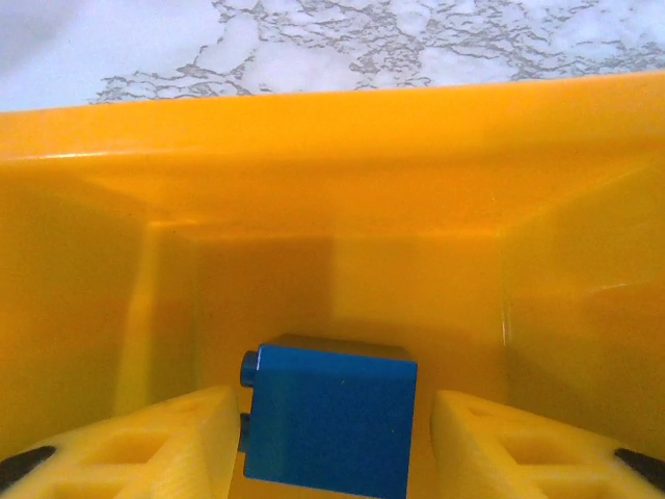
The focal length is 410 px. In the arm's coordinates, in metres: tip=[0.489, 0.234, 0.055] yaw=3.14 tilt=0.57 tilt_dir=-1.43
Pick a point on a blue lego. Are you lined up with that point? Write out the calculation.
Blue lego: pixel (330, 424)
Going straight down, the gripper lands at: (334, 410)
Offset right in the image ≈ -0.001 m
Offset up in the image ≈ -0.002 m
Image right, in the arm's axes = (cos(yaw), sin(yaw)) = (cos(3.14), sin(3.14)) = (-1.000, 0.002)
Image up, in the arm's axes = (-sin(yaw), cos(yaw)) = (-0.002, -1.000)
Move = offset right × image right + offset up × image up = -0.001 × (-1.000, 0.002) + (-0.002) × (-0.002, -1.000) = (0.001, 0.002) m
Goal = tip + move = (0.489, 0.234) + (0.001, 0.002) = (0.490, 0.236) m
Length of the move = √(0.001² + 0.002²) = 0.002 m
Lined up (within 0.02 m)? 0.002 < 0.02, so yes
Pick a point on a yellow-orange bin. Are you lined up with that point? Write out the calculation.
Yellow-orange bin: pixel (333, 156)
Going straight down, the gripper lands at: (334, 410)
Offset right in the image ≈ 0.003 m
Offset up in the image ≈ 0.045 m
Image right, in the arm's axes = (cos(yaw), sin(yaw)) = (cos(3.14), sin(3.14)) = (-1.000, 0.002)
Image up, in the arm's axes = (-sin(yaw), cos(yaw)) = (-0.002, -1.000)
Move = offset right × image right + offset up × image up = 0.003 × (-1.000, 0.002) + 0.045 × (-0.002, -1.000) = (-0.003, -0.045) m
Goal = tip + move = (0.489, 0.234) + (-0.003, -0.045) = (0.486, 0.189) m
Length of the move = √((-0.003)² + (-0.045)²) = 0.045 m
Lined up (within 0.02 m)? 0.045 ≥ 0.02, so no
